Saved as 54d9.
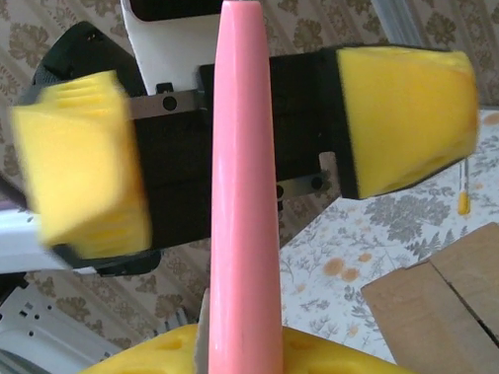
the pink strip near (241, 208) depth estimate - 2.5in
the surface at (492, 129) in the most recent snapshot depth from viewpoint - 27.7in
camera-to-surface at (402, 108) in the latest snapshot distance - 4.9in
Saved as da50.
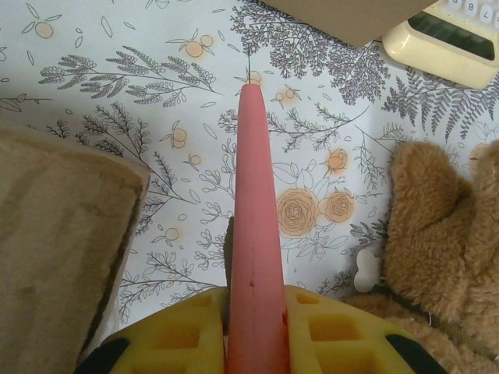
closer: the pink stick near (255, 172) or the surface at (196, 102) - the pink stick near (255, 172)
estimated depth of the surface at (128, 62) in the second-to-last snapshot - 8.7in
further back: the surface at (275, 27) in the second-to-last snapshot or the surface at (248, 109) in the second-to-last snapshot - the surface at (275, 27) in the second-to-last snapshot
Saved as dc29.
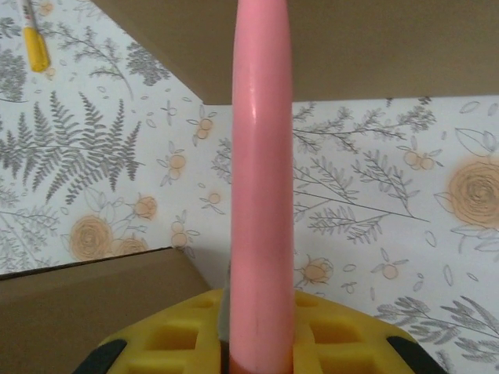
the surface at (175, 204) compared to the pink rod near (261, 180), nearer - the pink rod near (261, 180)
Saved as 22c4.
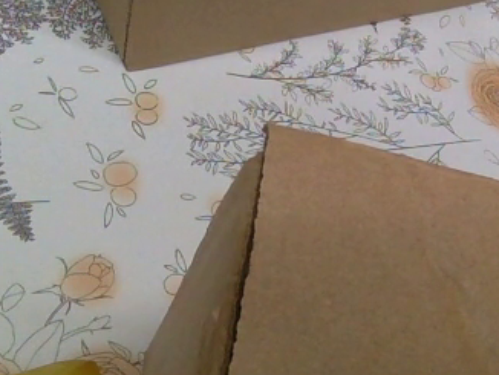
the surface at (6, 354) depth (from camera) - 8.6in
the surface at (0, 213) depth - 9.4in
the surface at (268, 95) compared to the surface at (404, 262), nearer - the surface at (404, 262)
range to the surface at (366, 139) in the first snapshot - 5.7in
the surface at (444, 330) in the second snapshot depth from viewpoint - 7.9in
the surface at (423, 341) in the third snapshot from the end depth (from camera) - 6.9in
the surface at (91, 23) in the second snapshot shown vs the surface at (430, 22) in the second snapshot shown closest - the surface at (91, 23) in the second snapshot shown
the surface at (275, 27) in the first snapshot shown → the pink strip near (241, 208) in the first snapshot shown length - 29.8in
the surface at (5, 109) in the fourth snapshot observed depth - 10.1in
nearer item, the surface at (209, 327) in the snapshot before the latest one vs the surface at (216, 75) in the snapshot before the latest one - the surface at (209, 327) in the snapshot before the latest one
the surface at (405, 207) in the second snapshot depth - 9.8in
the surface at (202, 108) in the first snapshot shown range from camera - 6.0in
